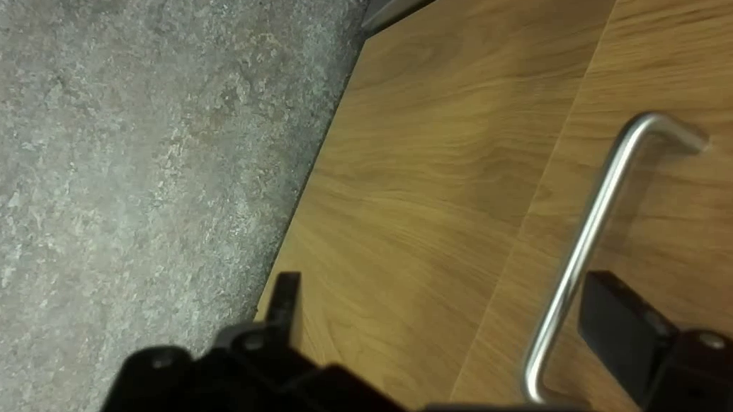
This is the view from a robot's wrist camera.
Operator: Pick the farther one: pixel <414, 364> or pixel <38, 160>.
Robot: pixel <38, 160>
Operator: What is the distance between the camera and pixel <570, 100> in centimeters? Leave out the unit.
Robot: 29.9
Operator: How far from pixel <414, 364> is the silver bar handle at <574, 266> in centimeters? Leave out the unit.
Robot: 15.9
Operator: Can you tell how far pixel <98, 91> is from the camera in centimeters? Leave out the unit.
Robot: 77.3
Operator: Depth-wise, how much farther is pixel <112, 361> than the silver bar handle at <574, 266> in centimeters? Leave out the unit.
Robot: 60.9
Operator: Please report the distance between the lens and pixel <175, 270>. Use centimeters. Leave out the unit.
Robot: 83.8
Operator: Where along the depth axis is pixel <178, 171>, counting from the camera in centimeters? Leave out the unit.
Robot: 82.1
